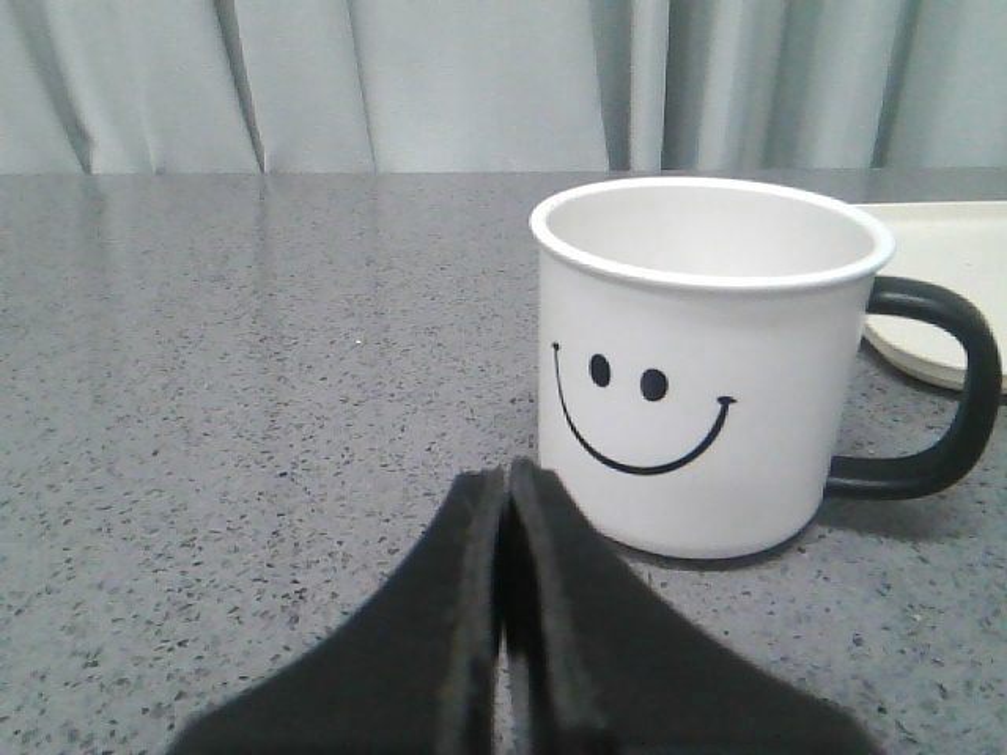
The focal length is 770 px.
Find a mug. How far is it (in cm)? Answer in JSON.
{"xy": [704, 302], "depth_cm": 17.3}
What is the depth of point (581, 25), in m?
0.577
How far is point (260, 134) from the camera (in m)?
0.600
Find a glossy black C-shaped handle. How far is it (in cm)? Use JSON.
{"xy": [924, 472], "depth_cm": 20.9}
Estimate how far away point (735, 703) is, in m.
0.061
